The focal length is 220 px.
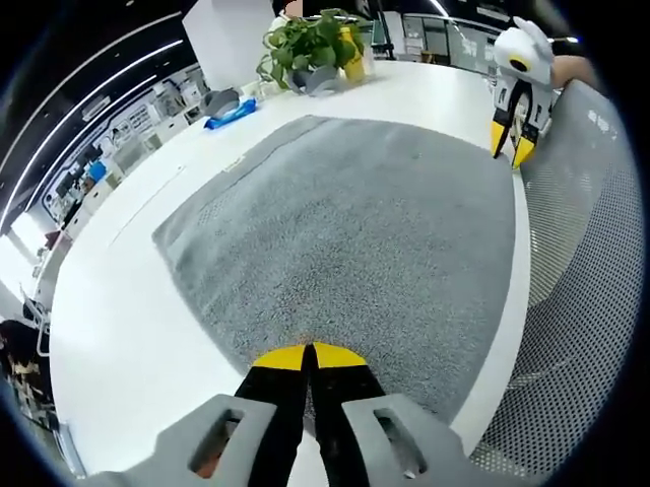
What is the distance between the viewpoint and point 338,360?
3.30 inches

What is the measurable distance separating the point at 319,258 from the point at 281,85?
0.65 metres

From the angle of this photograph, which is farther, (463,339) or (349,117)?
(349,117)

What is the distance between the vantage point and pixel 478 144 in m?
0.22

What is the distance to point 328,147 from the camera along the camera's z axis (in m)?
0.26

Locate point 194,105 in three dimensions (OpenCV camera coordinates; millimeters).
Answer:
(-1681, -1959, 2124)

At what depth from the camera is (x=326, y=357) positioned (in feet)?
0.28

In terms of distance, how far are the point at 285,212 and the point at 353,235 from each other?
7.0cm

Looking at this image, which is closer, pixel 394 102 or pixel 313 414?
pixel 313 414

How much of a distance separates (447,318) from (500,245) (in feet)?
0.28

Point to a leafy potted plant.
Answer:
(310, 46)

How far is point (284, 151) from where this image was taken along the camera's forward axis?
27.9 cm

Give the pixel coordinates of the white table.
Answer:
(122, 325)

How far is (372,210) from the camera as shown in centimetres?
17.5

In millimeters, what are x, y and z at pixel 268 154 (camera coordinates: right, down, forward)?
(-69, -133, 285)

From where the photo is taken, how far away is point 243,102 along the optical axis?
53.5 centimetres

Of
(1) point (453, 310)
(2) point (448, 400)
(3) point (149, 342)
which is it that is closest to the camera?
(2) point (448, 400)

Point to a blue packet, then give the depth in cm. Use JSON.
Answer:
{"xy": [232, 114], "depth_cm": 50.9}

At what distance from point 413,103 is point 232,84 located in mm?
3261

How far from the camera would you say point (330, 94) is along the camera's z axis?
1.544ft
